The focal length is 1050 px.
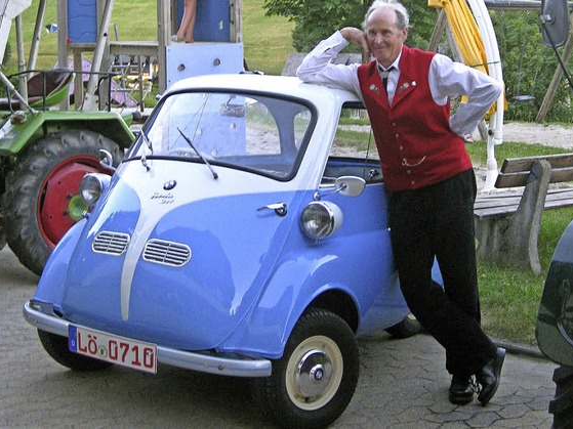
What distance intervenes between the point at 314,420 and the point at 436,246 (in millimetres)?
1101

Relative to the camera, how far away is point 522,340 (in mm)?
6586

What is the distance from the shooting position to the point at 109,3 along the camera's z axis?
1023 centimetres

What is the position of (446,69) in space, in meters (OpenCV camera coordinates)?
(0.79, -0.72, 5.22)

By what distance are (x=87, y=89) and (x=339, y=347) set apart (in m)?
5.55

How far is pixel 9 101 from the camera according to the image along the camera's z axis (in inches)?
347

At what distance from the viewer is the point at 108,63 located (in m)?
13.1

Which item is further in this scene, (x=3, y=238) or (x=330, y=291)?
(x=3, y=238)

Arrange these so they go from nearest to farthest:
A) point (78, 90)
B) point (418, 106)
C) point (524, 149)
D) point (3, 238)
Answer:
point (418, 106), point (3, 238), point (78, 90), point (524, 149)

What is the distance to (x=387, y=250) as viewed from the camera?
560 centimetres

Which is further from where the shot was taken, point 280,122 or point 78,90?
point 78,90

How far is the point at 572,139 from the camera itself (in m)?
16.2

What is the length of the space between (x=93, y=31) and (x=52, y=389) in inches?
249

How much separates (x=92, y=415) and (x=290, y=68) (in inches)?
668

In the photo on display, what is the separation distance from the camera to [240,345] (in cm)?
481

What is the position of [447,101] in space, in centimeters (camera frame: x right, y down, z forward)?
(81, -57, 530)

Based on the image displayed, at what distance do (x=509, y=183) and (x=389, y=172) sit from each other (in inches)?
104

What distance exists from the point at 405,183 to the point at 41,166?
377 centimetres

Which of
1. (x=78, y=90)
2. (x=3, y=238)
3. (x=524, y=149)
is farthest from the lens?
(x=524, y=149)

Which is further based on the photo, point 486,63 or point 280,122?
point 486,63

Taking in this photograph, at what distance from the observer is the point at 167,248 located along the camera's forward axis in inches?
198

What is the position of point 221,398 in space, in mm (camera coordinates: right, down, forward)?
(-340, 972, 5532)

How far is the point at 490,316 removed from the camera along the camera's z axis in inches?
278
